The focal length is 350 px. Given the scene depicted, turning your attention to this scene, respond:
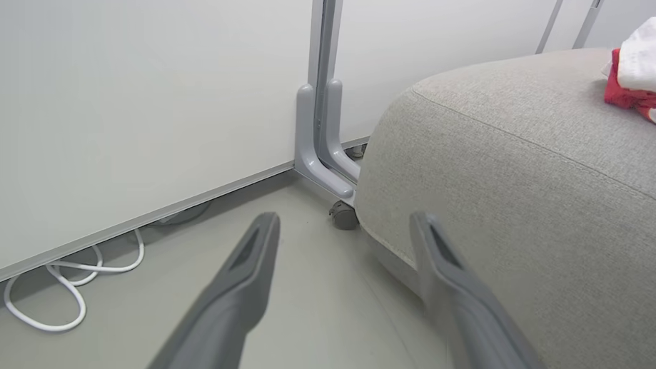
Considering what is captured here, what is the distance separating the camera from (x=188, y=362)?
6.3 cm

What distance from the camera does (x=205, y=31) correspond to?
0.518m

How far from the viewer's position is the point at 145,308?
0.535 meters

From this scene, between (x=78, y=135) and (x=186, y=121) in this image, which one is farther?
(x=186, y=121)

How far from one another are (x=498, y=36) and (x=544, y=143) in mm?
956

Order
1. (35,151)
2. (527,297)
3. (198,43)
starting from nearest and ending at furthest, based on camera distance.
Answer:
(527,297) < (35,151) < (198,43)

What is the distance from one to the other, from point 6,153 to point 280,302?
1.318 ft

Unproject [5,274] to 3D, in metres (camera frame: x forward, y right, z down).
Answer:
(0.484, -0.438, 0.122)

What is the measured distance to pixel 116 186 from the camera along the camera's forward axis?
0.535 meters

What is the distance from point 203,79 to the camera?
0.550m

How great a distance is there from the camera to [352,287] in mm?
592

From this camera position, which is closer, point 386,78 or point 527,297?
point 527,297

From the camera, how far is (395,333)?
1.719 ft

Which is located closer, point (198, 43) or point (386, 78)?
point (198, 43)

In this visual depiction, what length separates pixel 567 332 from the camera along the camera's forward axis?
32.5cm

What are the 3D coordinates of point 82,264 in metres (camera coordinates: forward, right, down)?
(0.579, -0.395, 0.130)

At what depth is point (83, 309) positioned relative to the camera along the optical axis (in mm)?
523

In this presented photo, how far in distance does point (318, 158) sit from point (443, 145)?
46.0 cm

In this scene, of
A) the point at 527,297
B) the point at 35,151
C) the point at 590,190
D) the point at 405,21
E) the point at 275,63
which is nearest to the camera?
the point at 590,190

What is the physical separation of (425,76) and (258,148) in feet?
1.749

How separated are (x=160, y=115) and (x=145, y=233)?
9.94 inches

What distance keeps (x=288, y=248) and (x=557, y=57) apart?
0.587 m

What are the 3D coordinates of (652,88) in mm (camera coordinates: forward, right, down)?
(324, 331, -100)
